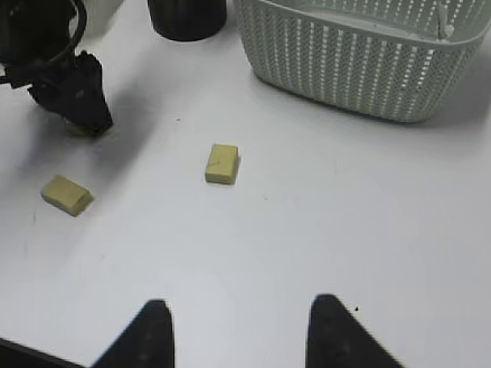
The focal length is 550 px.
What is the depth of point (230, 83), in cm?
49.2
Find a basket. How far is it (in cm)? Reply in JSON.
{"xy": [368, 47], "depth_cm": 39.4}
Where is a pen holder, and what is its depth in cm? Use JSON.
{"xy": [185, 8], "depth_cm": 50.4}
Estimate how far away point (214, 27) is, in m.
0.531
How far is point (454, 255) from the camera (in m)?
0.378
